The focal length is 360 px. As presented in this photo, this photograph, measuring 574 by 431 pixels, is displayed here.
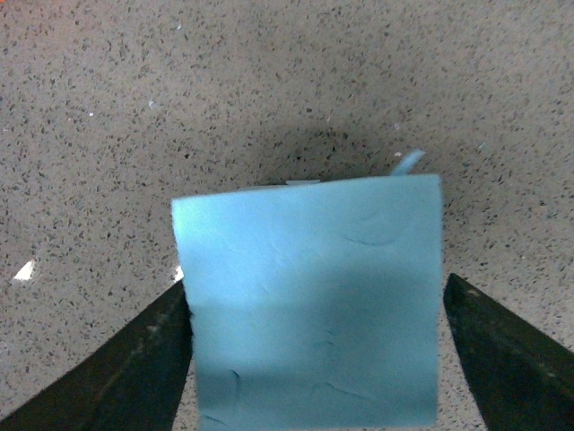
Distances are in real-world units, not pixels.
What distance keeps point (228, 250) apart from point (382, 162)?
0.464ft

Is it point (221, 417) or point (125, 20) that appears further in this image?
point (125, 20)

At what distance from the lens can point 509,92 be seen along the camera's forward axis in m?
0.20

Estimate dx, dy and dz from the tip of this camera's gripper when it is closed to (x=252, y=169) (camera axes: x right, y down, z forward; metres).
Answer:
(-0.029, -0.047, 0.100)

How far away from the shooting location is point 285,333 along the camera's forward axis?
0.275ft

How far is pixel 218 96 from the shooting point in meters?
0.20

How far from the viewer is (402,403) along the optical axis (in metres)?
0.09

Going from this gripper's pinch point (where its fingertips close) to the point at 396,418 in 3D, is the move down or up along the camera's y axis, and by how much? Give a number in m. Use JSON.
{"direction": "down", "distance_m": 0.030}

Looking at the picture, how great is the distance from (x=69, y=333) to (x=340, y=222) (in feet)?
0.64

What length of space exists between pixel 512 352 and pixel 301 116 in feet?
0.52

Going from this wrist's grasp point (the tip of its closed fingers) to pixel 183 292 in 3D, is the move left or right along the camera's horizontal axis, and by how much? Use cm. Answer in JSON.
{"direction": "left", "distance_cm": 3.5}

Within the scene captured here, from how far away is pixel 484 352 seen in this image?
0.08 meters

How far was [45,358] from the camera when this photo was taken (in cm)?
20.5

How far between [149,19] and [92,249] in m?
0.13

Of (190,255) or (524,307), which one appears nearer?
(190,255)

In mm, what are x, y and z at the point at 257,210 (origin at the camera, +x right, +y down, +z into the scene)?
(-7, -2, 83)

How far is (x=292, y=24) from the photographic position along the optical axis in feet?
0.65

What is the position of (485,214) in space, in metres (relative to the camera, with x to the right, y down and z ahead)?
(0.114, -0.004, 0.203)

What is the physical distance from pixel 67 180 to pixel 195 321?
16.0 cm

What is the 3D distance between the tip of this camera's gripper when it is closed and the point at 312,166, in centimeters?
11.1

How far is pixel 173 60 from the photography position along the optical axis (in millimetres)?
198

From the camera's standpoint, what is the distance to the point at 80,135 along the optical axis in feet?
0.65

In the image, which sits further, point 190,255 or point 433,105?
point 433,105

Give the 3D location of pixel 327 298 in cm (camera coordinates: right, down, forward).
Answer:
(1.0, 1.8, 8.3)

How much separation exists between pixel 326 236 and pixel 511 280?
175 mm
